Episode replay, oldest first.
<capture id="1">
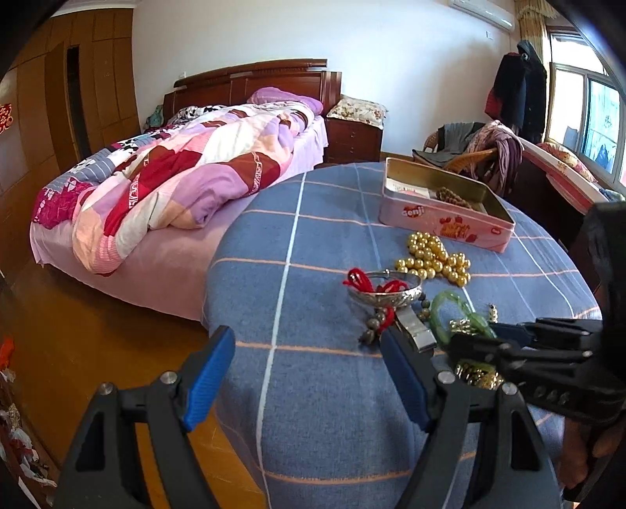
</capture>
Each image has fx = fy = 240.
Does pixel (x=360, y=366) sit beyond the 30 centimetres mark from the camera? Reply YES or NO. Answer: NO
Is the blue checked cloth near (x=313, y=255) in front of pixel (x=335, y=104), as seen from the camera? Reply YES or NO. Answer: YES
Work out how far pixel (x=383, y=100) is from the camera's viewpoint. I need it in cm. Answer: 185.8 centimetres
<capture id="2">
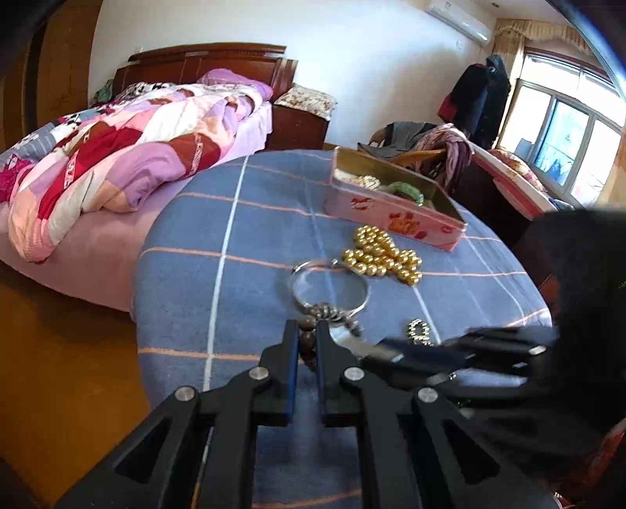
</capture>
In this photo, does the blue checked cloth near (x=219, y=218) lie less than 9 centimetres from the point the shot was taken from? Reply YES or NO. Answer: NO
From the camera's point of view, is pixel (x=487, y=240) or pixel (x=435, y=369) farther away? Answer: Pixel (x=487, y=240)
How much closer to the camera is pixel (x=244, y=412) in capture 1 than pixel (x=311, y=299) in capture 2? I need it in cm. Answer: 6.2 centimetres
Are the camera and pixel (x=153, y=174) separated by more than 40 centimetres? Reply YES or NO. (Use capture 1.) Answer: YES
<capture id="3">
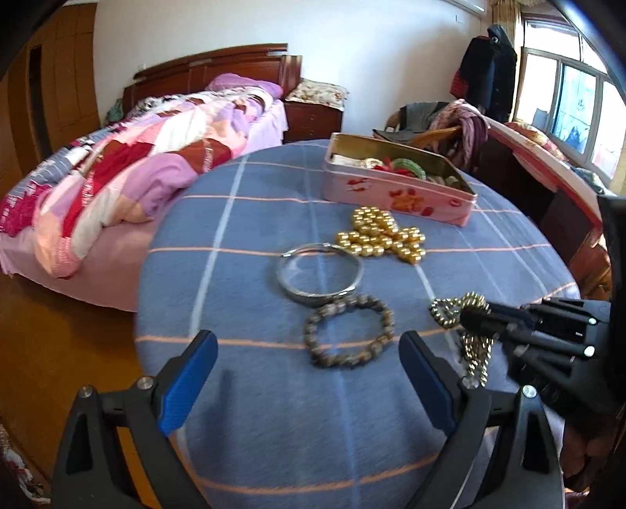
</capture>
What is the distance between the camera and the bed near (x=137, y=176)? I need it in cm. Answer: 43.0 centimetres
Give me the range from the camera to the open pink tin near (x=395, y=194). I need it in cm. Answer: 25.2 centimetres
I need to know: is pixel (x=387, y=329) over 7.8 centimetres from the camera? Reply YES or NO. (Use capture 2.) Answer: YES
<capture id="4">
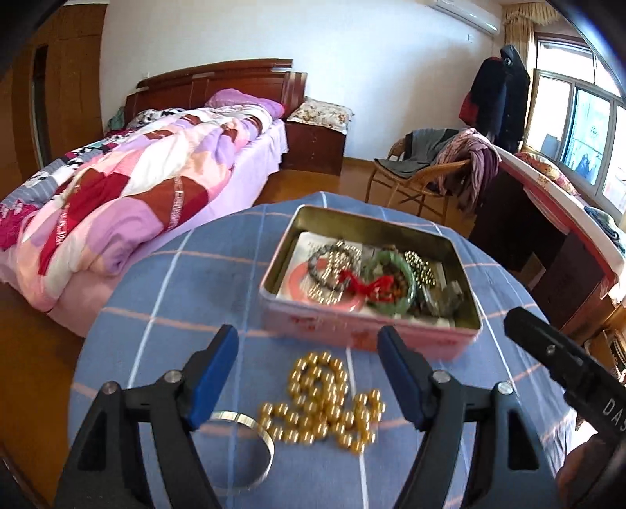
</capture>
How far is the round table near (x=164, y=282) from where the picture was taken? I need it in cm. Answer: 21.8 centimetres
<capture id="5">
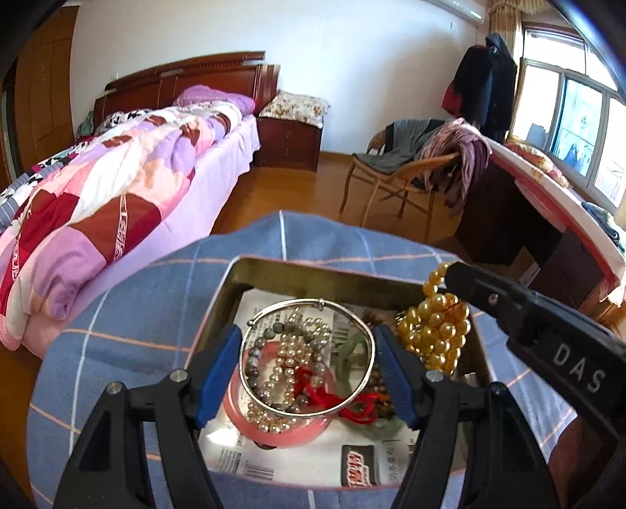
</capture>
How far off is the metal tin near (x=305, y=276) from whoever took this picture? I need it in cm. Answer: 18.9 centimetres
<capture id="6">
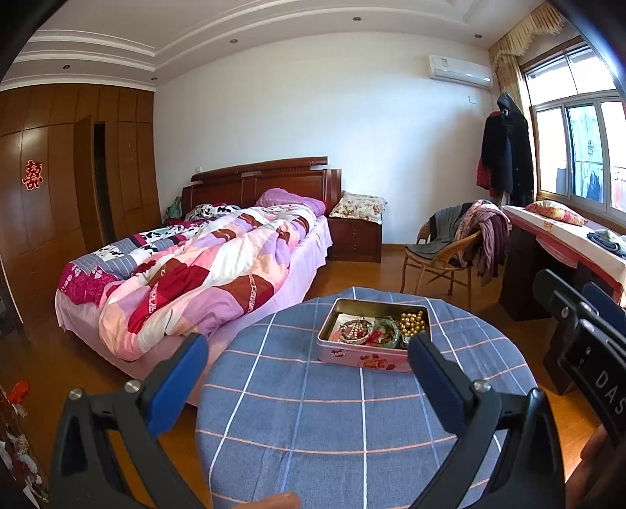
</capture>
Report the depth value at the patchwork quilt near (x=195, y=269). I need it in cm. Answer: 93.4 centimetres
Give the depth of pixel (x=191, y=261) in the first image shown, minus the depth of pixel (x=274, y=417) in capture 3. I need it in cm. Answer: 44.3 centimetres
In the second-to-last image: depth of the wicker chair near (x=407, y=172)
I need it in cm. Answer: 88.7 centimetres
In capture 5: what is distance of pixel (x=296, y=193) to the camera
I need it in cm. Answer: 159.5 centimetres
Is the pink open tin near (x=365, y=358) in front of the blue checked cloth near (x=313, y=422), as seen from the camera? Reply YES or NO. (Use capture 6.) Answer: NO
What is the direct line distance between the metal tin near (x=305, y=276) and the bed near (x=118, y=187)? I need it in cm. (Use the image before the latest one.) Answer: 62.3 centimetres
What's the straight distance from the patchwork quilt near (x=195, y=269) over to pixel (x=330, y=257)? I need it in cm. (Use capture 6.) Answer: 162.1 centimetres
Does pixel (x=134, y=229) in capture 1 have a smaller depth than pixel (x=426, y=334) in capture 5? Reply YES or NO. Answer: NO
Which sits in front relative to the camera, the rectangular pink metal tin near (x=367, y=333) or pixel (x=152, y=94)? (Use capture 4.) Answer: The rectangular pink metal tin near (x=367, y=333)
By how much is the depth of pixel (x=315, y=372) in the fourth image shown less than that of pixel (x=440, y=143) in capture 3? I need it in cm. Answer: 83.1 centimetres
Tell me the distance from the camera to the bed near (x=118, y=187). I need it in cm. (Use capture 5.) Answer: 47.5 centimetres
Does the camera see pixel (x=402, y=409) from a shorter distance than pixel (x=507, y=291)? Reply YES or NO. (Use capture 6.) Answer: YES
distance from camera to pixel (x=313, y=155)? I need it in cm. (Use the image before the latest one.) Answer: 180.5 centimetres
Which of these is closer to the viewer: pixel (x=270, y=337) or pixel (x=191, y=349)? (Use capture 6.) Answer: Pixel (x=191, y=349)
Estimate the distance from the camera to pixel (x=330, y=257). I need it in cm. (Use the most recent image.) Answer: 238.3 centimetres
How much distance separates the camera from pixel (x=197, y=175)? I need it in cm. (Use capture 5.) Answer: 76.2 centimetres
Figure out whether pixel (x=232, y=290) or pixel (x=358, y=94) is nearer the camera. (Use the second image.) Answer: Pixel (x=232, y=290)
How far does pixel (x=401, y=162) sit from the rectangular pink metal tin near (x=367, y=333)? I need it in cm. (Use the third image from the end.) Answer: 137.3 centimetres
